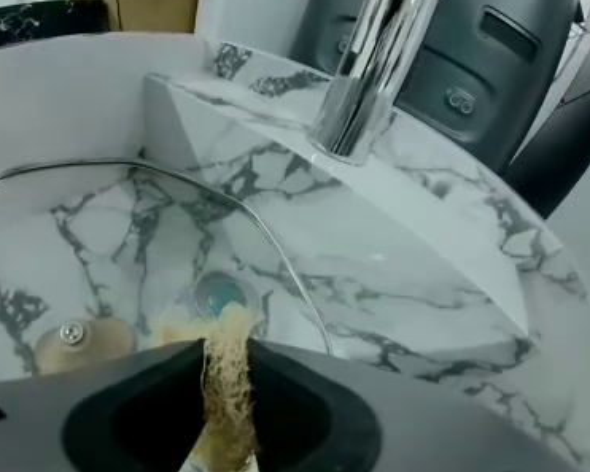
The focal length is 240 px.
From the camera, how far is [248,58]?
0.678 ft

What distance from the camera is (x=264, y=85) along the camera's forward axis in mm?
216

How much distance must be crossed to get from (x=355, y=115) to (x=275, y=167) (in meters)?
0.06

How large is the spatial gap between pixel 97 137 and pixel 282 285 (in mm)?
239

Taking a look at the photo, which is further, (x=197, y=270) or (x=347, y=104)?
(x=197, y=270)

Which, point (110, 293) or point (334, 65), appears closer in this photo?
point (110, 293)

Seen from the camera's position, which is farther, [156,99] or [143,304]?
[156,99]

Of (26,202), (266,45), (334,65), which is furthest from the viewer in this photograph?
(266,45)

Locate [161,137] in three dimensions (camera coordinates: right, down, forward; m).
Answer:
(-0.136, -0.106, 0.213)

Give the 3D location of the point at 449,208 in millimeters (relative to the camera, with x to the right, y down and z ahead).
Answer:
(125, -20, 189)

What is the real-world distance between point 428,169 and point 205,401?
0.710 ft

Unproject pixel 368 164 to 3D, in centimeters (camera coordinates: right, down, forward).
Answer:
(5.7, -5.3, 18.2)

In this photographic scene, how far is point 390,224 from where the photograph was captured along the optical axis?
14.3 centimetres

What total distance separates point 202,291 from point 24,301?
0.504ft

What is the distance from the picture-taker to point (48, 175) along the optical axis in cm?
15.0

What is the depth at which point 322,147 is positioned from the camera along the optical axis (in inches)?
6.71

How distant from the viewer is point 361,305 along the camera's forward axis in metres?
0.18

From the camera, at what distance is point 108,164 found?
20.8 cm

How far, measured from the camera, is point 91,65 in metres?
0.13

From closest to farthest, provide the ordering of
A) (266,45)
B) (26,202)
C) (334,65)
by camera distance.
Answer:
(26,202), (334,65), (266,45)

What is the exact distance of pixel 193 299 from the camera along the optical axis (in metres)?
0.19

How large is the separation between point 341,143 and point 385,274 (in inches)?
3.61

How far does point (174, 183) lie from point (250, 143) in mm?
127
